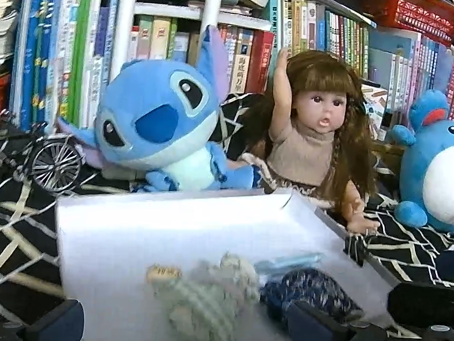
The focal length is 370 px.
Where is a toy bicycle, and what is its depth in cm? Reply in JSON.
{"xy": [50, 160], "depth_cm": 43.7}
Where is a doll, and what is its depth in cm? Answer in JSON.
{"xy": [308, 129], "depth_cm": 45.7}
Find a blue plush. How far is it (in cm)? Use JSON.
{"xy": [156, 121], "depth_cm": 37.4}
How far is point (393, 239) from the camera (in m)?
0.468
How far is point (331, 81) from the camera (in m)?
0.411
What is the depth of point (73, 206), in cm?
37.2
